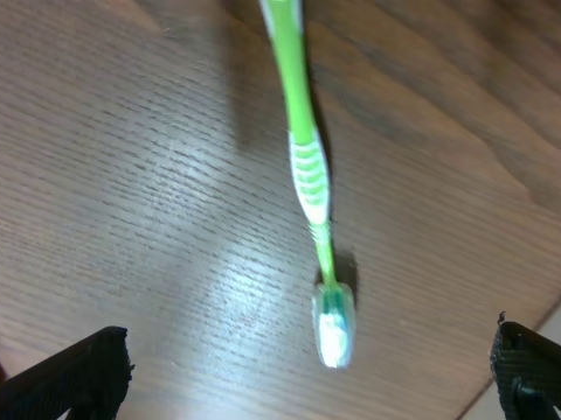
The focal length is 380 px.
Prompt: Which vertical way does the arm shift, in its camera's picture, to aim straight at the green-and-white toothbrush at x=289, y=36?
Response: Up

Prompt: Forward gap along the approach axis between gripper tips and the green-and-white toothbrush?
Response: 67 mm

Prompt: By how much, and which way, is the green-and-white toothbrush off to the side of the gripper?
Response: Left 4 mm

